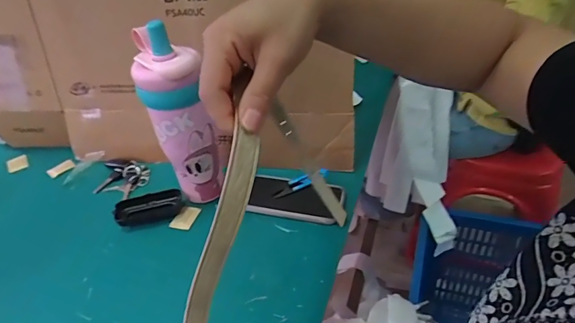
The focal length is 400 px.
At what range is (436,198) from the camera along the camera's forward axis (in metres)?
1.065

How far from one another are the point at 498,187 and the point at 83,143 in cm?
105.1

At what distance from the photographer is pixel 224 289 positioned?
1.818ft

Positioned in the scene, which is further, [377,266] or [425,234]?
[377,266]

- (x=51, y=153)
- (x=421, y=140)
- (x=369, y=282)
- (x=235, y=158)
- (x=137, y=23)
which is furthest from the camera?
(x=369, y=282)

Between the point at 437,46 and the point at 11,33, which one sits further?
the point at 11,33

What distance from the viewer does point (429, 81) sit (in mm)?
381

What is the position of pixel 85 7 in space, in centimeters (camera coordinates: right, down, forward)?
(-36.7, -28.0, 72.6)

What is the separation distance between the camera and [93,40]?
0.745 meters

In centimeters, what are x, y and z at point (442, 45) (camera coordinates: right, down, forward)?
(13.6, -10.3, 35.4)

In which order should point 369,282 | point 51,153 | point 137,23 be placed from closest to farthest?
point 137,23 < point 51,153 < point 369,282

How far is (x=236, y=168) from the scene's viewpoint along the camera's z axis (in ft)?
0.852

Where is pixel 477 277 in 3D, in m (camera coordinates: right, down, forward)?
(0.596, 0.365, 1.260)

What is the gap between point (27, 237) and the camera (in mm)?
710

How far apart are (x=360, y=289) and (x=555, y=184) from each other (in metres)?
0.619

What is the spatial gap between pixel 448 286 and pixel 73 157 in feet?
3.747

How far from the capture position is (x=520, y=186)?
42.03 inches

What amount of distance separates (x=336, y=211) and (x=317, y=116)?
0.184 meters

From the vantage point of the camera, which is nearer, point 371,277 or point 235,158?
point 235,158

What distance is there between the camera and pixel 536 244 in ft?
0.921

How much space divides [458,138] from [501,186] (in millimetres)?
204

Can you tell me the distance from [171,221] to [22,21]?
0.480 meters

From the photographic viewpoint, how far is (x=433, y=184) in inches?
41.61
